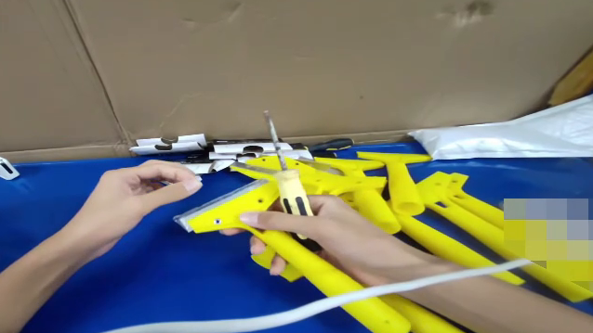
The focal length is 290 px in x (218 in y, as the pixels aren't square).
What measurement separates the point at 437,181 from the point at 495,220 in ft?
0.252

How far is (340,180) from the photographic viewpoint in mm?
425

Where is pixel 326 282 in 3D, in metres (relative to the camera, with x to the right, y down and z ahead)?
(0.022, 0.126, 0.258)

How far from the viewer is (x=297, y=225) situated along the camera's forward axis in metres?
0.256

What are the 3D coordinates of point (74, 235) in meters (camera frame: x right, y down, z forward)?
(-0.183, 0.079, 0.203)

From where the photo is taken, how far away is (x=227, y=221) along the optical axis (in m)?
0.271

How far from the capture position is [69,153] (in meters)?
0.420

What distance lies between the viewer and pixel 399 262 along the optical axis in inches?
10.22

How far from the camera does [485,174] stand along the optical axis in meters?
0.569

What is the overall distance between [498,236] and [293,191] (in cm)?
27.2

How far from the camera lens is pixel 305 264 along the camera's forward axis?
26.1 centimetres

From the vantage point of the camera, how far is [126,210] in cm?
21.9

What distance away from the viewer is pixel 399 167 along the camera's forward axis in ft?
1.592

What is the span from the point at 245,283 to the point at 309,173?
0.206 m

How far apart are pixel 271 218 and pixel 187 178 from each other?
9.9 cm

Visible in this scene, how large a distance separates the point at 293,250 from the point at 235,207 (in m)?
0.070

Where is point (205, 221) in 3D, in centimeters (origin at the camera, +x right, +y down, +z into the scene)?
(-8.4, 7.0, 26.7)
